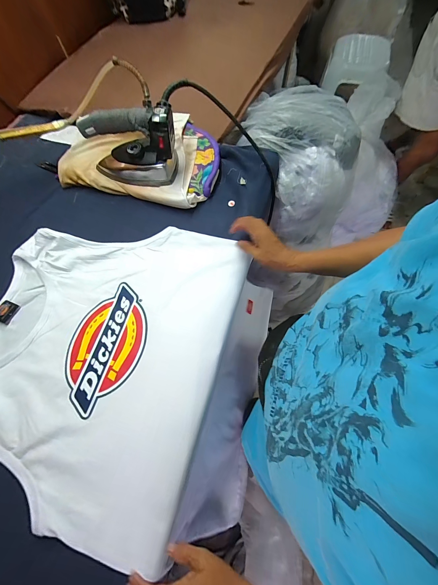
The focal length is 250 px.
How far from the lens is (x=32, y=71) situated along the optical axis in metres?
0.851

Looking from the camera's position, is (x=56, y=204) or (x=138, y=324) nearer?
(x=138, y=324)

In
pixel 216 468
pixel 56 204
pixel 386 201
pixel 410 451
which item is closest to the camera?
pixel 410 451

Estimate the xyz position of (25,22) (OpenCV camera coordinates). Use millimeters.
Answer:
(-609, -847, 780)

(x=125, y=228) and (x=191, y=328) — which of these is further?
(x=125, y=228)

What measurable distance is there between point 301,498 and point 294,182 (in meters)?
0.651

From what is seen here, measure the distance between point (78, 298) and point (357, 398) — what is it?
498 mm

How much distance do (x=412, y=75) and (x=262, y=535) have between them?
1583mm

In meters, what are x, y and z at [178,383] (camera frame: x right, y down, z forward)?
(-0.073, 0.165, 0.449)

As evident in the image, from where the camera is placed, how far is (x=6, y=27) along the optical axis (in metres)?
0.757

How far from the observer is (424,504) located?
0.408 feet

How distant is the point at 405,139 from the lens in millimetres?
1509

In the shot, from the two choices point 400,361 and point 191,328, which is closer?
point 400,361

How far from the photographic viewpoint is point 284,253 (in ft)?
1.478

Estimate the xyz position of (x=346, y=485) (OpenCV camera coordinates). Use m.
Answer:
(0.083, 0.125, 0.161)

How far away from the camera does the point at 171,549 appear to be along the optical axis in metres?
0.324

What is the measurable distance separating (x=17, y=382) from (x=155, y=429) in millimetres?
256

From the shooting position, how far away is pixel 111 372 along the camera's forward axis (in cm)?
43.5

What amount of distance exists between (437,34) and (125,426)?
147.4 centimetres

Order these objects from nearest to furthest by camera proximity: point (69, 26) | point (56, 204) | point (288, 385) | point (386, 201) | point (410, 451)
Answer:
point (410, 451) < point (288, 385) < point (56, 204) < point (69, 26) < point (386, 201)

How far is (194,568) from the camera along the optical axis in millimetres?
306

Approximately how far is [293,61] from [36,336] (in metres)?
1.761

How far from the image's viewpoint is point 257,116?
2.261 feet
